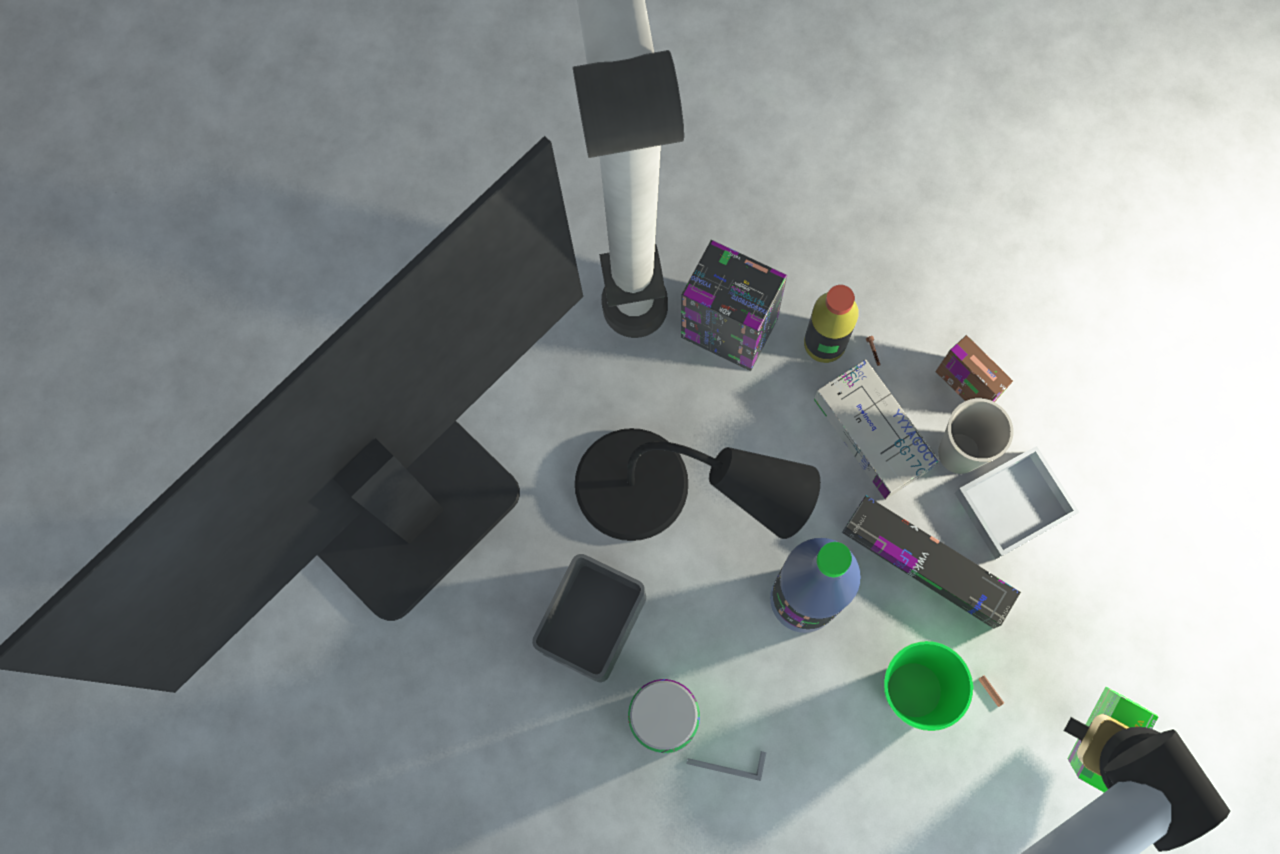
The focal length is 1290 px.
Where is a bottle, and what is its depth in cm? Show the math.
Location: (814, 584)
Edge pixels: (781, 569), (849, 603)
Apparent span = √((849 − 781)² + (603 − 569)²) = 76 px
True span ≈ 7.3 cm
Depth = focal length × true span ÷ apparent span = 1290 × 7.3 ÷ 76 = 123.9 cm
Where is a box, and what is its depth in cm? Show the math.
Location: (731, 304)
Edge pixels: (687, 283), (774, 325)
Apparent span = √((774 − 687)² + (325 − 283)²) = 97 px
True span ≈ 10.9 cm
Depth = focal length × true span ÷ apparent span = 1290 × 10.9 ÷ 97 = 145.0 cm
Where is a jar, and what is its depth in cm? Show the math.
Location: (664, 716)
Edge pixels: (664, 679), (664, 752)
Apparent span = 752 − 679 = 73 px
True span ≈ 7.1 cm
Depth = focal length × true span ÷ apparent span = 1290 × 7.1 ÷ 73 = 125.5 cm
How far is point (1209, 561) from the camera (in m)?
1.447
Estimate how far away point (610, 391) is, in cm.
151.8
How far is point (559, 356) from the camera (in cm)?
153.1
